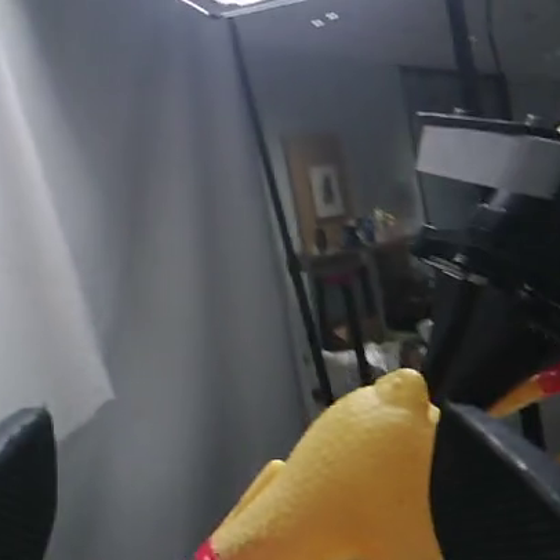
### distance from fingertips to the chicken near <352, 540> (cm)?
15.8

